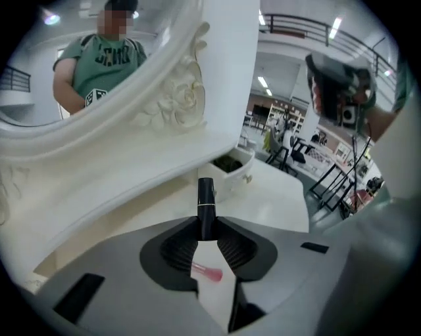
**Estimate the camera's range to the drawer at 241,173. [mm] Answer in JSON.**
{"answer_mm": 208}

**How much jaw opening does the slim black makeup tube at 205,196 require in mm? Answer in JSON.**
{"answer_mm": 20}

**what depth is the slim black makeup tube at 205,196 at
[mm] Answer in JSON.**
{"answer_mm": 112}

